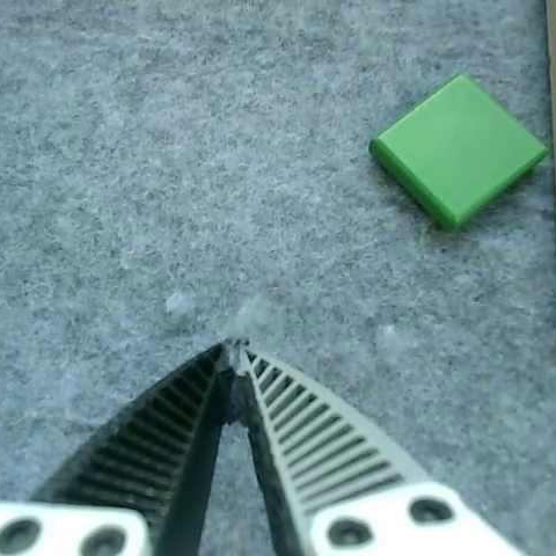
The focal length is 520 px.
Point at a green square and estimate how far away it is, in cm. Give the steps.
Position in the image: (458, 150)
Edges: (408, 189), (504, 111)
Size in the image = √((504 - 408)² + (189 - 111)²) = 124 px
Actual size ≈ 3.5 cm
Depth = focal length · actual size / size in the image = 520 · 3.5 / 124 = 14.7 cm
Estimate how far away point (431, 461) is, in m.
0.137
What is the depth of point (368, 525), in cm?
7.2
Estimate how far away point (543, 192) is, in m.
0.151
